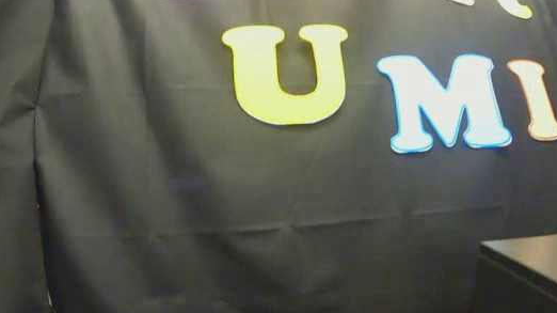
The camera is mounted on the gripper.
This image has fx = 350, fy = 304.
From the camera's viewpoint, the closer of the point at (260, 297) and the point at (45, 171) is the point at (45, 171).
From the camera's viewpoint, the closer of the point at (192, 264) and the point at (321, 98) is the point at (192, 264).
The point at (279, 96) and the point at (45, 171) sit about 0.594 m from each other.
The z-distance from the camera to the point at (279, 96) is 0.870 m.
The point at (477, 150) sits 0.844 m from the camera.
The picture puts the point at (466, 278) at a depth of 0.804 m.
